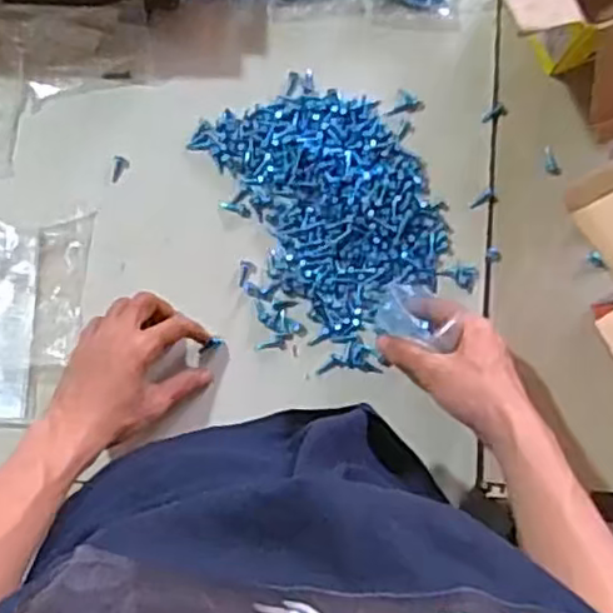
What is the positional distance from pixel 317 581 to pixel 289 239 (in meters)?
0.38

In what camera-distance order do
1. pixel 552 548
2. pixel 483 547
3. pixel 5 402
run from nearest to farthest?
pixel 483 547
pixel 552 548
pixel 5 402

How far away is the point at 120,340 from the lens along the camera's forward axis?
23.58 inches

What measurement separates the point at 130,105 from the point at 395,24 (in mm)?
239

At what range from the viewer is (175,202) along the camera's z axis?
0.68 m

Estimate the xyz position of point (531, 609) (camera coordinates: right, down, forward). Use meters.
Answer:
(0.084, 0.114, 0.320)

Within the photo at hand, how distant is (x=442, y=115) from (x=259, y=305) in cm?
22.4

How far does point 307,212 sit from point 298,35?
6.08 inches

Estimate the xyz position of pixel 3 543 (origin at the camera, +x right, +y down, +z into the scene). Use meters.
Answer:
(-0.173, 0.134, 0.456)

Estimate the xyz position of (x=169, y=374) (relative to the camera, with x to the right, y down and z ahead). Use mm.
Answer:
(-111, 54, 652)

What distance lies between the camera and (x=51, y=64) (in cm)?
67.3

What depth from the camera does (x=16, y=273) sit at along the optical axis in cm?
65.7

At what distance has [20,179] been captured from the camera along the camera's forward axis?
0.67 meters

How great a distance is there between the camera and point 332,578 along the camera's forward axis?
1.086 feet

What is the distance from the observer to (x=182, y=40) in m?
0.69

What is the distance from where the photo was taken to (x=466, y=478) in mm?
664

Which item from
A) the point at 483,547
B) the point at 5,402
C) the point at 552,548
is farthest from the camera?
the point at 5,402

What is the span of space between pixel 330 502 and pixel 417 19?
49.0 cm

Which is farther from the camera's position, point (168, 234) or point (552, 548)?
point (168, 234)

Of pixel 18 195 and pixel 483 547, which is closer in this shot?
pixel 483 547

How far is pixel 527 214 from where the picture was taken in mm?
693

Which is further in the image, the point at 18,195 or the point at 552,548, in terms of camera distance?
the point at 18,195

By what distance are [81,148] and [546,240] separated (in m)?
0.40
